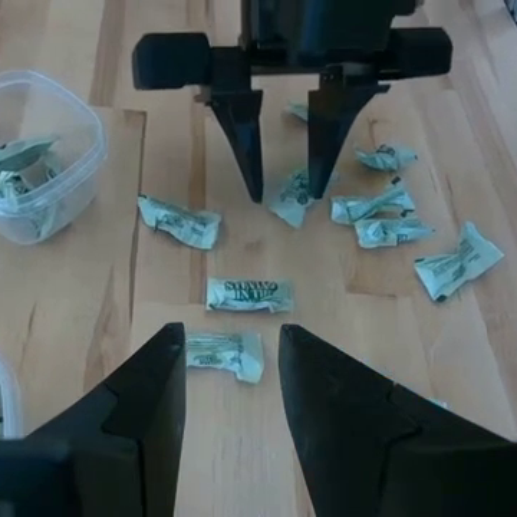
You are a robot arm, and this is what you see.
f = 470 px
> Are the jaws located left of the green-and-white packet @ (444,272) in this frame?
A) No B) Yes
B)
> Is the pale green-and-white wrapper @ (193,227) aligned with the gripper's forward direction to within 0.6 inches?
A) Yes B) No
B)
> would the gripper's fingertips end up beyond the green-and-white packet after going 20 inches forward?
A) Yes B) No
A)
